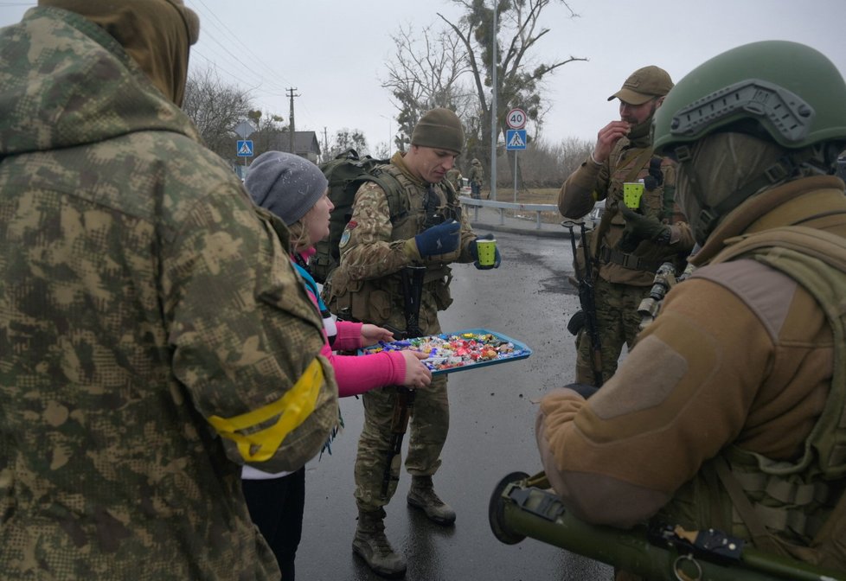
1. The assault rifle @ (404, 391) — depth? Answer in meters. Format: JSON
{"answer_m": 2.76}
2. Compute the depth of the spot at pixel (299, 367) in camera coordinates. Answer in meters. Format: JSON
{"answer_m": 1.51}
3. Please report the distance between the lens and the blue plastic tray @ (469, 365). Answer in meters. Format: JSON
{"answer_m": 2.45}
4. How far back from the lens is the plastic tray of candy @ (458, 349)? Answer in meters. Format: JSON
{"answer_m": 2.65}
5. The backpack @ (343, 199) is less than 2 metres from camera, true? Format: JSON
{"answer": false}
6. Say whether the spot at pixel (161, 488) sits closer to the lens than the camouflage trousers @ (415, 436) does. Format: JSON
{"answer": true}
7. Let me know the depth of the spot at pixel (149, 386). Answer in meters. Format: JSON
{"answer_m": 1.50}
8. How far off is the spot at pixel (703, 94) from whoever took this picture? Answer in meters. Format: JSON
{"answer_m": 1.72}
